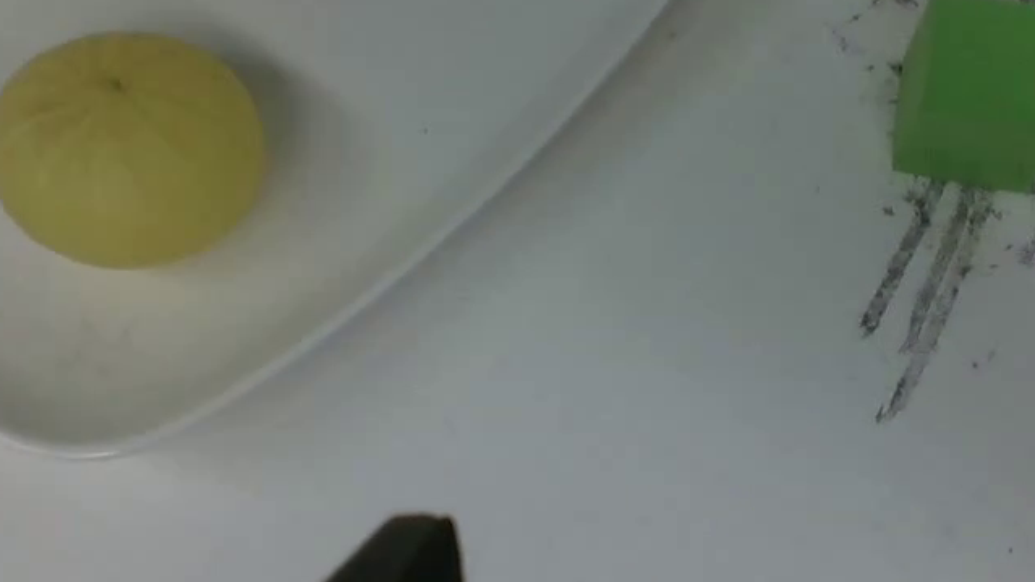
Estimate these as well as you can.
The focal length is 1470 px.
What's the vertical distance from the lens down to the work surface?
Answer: Around 0.33 meters
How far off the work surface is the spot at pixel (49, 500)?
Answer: Around 0.00 meters
